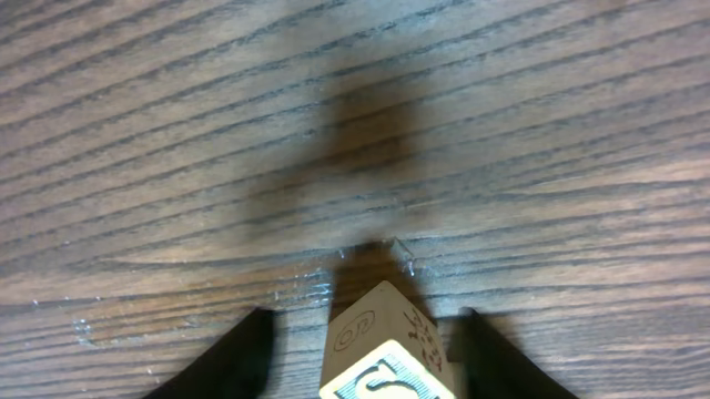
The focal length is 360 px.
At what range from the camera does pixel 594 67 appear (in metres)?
0.103

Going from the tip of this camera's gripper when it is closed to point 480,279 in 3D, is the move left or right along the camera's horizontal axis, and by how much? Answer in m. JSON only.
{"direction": "right", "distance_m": 0.044}

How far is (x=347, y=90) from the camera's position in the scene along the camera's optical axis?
4.22 inches

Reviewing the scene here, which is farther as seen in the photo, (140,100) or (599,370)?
(599,370)

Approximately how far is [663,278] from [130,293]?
189 millimetres

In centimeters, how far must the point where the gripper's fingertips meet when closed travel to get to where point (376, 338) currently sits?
1.3

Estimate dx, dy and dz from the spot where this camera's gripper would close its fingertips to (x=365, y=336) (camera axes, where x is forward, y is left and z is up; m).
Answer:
(0.013, -0.004, -0.007)

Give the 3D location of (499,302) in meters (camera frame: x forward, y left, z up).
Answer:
(0.128, -0.051, -0.036)

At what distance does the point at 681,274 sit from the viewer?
0.402 ft

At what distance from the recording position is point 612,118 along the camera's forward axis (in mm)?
107

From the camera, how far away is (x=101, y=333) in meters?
0.137

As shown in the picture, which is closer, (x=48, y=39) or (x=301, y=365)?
(x=48, y=39)

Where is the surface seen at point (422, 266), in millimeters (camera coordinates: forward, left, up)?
(124, -23, -23)

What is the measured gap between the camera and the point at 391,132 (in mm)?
111

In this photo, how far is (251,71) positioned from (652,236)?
0.458 ft

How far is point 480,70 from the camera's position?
0.104 metres

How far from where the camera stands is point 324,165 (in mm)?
114

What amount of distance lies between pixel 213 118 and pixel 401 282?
82 mm

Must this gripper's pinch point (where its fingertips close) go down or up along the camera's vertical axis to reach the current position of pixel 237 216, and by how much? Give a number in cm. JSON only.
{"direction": "up", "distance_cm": 2.8}

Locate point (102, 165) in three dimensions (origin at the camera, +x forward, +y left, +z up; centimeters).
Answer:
(11.6, 8.3, 1.1)

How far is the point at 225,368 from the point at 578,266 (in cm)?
11.6

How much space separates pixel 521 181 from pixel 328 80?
6.8cm

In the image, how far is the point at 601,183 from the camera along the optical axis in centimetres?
11.3

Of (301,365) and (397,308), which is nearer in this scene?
(397,308)

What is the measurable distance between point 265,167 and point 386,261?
51mm
